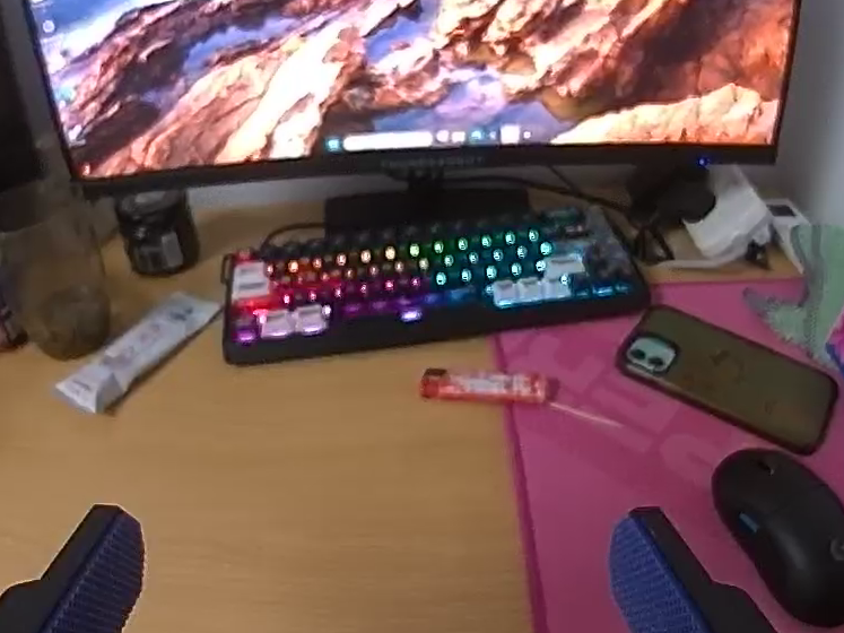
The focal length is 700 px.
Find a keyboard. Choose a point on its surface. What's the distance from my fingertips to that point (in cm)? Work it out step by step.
Where the fingertips would meet: pixel (377, 511), depth ≈ 12.9 cm
Keyboard: pixel (522, 269), depth ≈ 50.7 cm
Forward = object depth − fingertip depth = 50.7 − 12.9 = 37.8 cm
Right of the fingertips ≈ 11.0 cm
Down from the fingertips ≈ -7.3 cm
Straight-line distance = √(forward² + right² + down²) = √(37.8² + 11.0² + (-7.3)²) = 40.0 cm
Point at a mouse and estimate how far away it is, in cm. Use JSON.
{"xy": [792, 525], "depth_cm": 30.5}
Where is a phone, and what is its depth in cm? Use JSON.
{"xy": [686, 356], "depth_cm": 44.2}
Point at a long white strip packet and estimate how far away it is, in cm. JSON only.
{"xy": [95, 387], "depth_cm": 45.8}
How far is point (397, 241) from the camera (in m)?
0.540
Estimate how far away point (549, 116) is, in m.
0.469
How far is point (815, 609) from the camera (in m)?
0.281
